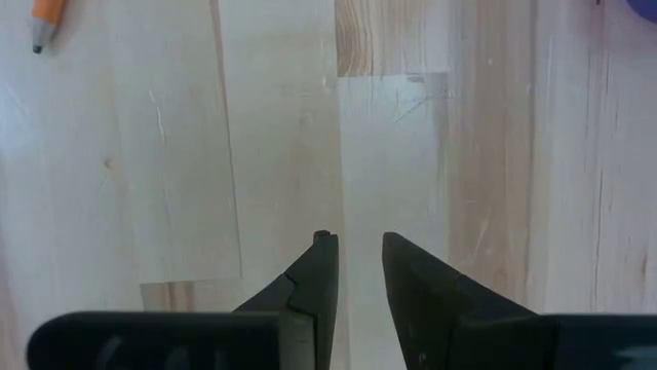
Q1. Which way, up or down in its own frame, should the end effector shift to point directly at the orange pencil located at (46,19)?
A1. You'd move up.

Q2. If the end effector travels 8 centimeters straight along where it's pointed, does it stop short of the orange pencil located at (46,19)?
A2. No

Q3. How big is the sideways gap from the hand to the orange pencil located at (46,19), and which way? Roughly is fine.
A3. It's 11 centimeters left.

